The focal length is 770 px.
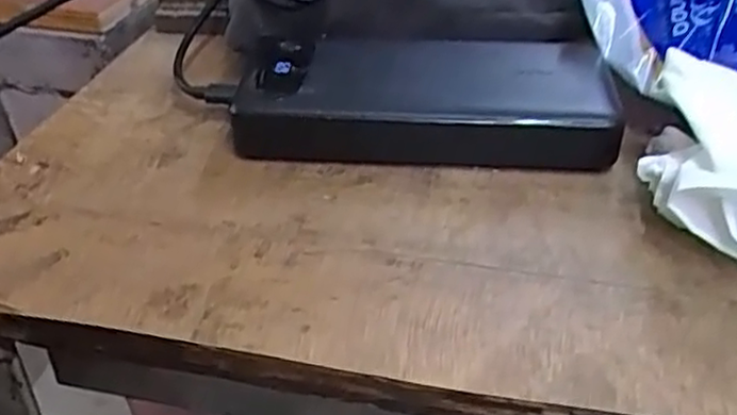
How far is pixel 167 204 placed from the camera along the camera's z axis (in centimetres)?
28.7

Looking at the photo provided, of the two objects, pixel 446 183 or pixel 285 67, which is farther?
pixel 285 67

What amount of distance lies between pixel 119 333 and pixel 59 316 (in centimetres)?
2.1

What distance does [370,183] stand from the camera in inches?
11.75

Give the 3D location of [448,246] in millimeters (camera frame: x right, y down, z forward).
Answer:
(28, 14, 267)

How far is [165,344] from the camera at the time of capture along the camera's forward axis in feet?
0.776

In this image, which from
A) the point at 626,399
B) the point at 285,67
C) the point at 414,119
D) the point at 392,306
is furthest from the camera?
the point at 285,67

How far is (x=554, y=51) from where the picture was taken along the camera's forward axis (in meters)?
0.328

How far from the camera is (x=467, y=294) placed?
24.8 centimetres

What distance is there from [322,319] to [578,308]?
0.082 m

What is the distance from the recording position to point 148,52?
394 millimetres

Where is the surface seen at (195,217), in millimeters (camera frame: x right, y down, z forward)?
(-64, 4, 282)

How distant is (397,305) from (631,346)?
0.072m

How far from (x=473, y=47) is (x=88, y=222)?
0.177 metres

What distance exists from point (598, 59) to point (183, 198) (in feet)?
0.604

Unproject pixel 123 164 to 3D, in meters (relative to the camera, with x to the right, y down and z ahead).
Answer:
(-0.099, -0.017, 0.309)

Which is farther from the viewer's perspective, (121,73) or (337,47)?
(121,73)

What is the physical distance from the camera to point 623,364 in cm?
22.4

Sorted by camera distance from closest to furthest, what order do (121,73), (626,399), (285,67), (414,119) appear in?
1. (626,399)
2. (414,119)
3. (285,67)
4. (121,73)

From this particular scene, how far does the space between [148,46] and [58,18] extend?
0.559 ft

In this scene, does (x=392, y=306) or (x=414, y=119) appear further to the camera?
(x=414, y=119)

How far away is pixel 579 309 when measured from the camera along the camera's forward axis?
0.243m

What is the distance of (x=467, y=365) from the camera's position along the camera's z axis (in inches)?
8.88
